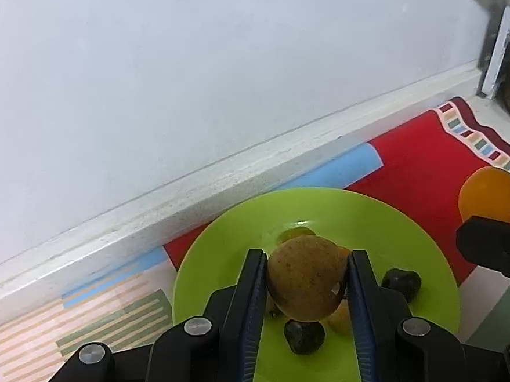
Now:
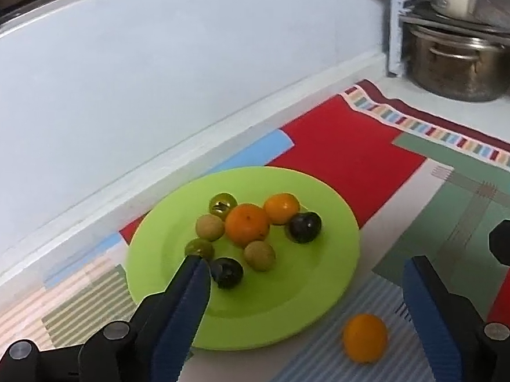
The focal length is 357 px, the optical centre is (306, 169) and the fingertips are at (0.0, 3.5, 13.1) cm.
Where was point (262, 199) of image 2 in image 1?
[344, 235]
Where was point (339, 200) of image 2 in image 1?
[434, 248]
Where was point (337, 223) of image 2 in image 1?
[434, 276]
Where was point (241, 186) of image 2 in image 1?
[320, 213]
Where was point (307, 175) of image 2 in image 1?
[396, 210]
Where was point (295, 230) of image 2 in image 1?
[389, 286]
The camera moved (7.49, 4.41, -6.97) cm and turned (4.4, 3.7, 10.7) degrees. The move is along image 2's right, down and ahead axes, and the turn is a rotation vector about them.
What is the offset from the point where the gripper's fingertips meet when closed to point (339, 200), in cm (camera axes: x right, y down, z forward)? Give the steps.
Same point in image 1: (434, 248)
Lens distortion: too large to triangulate
Depth ≈ 35.1 cm
Right of the camera = (x − centre x) × depth / focal length = (339 − 306) × 35.1 / 357 = 3.2 cm
Down from the camera = (y − centre y) × depth / focal length = (200 − 169) × 35.1 / 357 = 3.0 cm
Offset = (right, down, depth) − fingertips = (3.2, 3.0, 35.1) − (0.0, 3.5, 13.1) = (3.2, -0.5, 22.0) cm
Between the fingers? no
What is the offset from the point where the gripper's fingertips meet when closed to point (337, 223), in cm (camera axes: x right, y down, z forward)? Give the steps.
Same point in image 1: (434, 276)
Lens distortion: too large to triangulate
Depth ≈ 33.2 cm
Right of the camera = (x − centre x) × depth / focal length = (337 − 306) × 33.2 / 357 = 2.9 cm
Down from the camera = (y − centre y) × depth / focal length = (223 − 169) × 33.2 / 357 = 5.0 cm
Offset = (right, down, depth) − fingertips = (2.9, 5.0, 33.2) − (0.0, 3.5, 13.1) = (2.9, 1.5, 20.1) cm
Between the fingers? no
